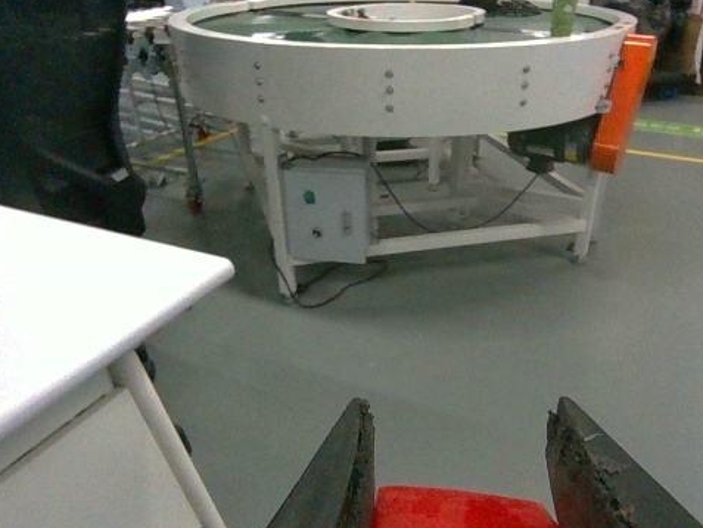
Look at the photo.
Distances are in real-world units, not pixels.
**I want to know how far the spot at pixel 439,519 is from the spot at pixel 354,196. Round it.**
180 centimetres

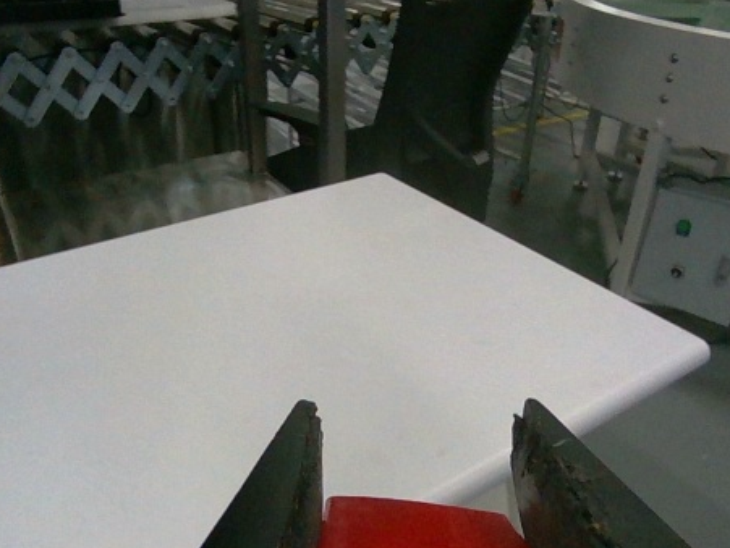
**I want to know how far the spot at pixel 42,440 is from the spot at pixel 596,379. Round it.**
43 centimetres

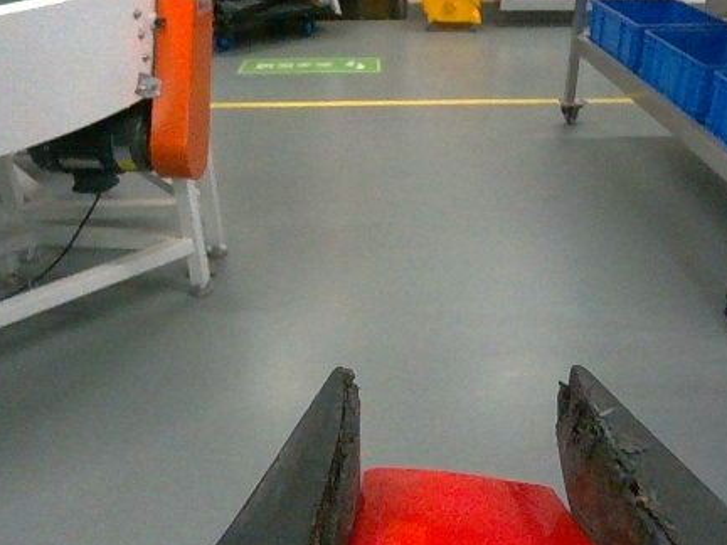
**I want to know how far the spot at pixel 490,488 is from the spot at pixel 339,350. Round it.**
162 centimetres

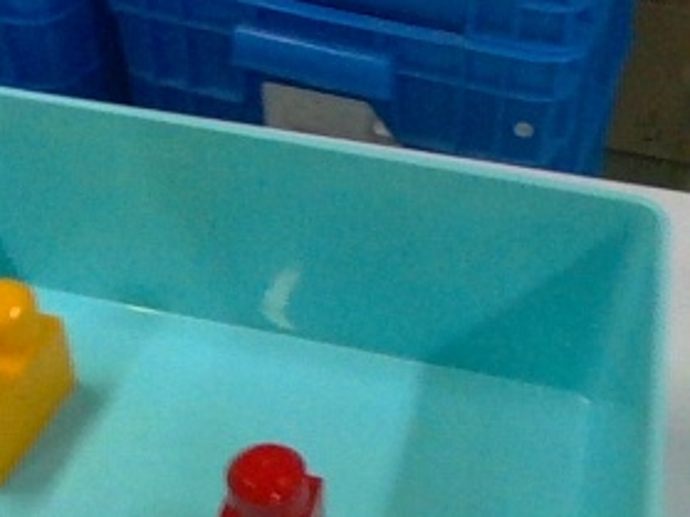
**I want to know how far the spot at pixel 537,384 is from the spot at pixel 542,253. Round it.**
7 centimetres

